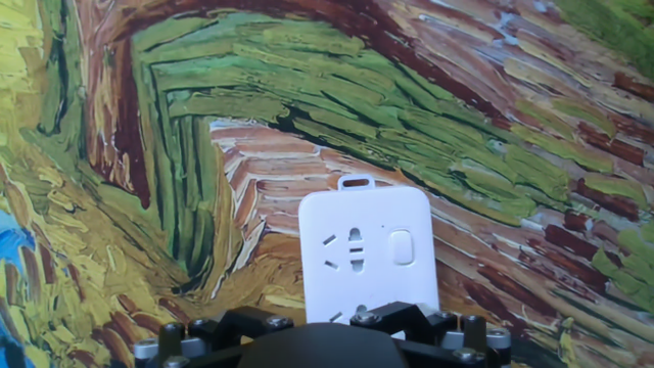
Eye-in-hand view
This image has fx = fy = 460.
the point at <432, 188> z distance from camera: 281 mm
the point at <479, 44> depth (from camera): 281 mm
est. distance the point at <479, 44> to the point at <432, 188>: 92 mm
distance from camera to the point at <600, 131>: 288 mm
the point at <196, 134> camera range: 272 mm
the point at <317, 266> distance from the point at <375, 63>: 125 mm
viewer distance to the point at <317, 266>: 247 mm
